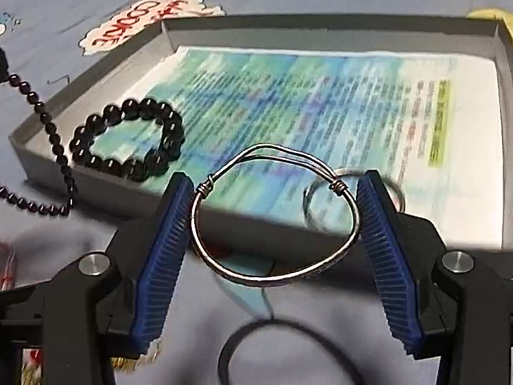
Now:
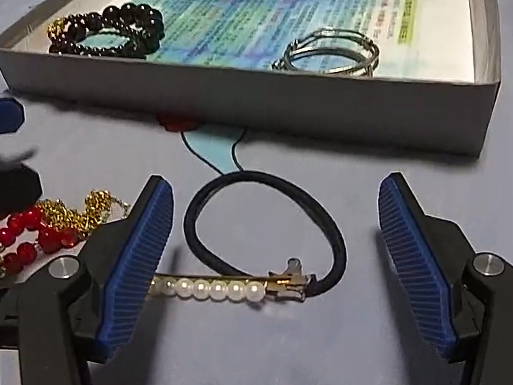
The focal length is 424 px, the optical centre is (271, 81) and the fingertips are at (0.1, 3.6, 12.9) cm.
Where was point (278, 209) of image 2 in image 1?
[308, 358]
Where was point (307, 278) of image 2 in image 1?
out of view
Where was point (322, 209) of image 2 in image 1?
[349, 359]
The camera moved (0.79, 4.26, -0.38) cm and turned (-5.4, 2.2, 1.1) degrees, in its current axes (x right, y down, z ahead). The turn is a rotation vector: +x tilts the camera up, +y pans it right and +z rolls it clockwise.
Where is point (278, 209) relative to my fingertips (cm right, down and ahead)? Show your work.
Match in image 1: (308, 358)
Lens distortion: too large to triangulate
Depth by eye ≈ 14.6 cm
Right of the camera = (x − centre x) × depth ÷ focal length = (278 − 271) × 14.6 ÷ 424 = 0.2 cm
Down from the camera = (y − centre y) × depth ÷ focal length = (209 − 81) × 14.6 ÷ 424 = 4.4 cm
Offset = (right, down, depth) − fingertips = (0.2, 4.4, 14.6) − (0.1, 3.6, 12.9) = (0.1, 0.8, 1.7) cm
Between the fingers? maybe
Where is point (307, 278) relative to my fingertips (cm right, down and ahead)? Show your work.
Match in image 1: out of view, so can't triangulate
Depth by eye ≈ 11.6 cm
Right of the camera ≈ 1.1 cm
Down from the camera ≈ 5.9 cm
Offset = (right, down, depth) − fingertips = (1.1, 5.9, 11.6) − (0.1, 3.6, 12.9) = (1.0, 2.3, -1.3) cm
Between the fingers? no
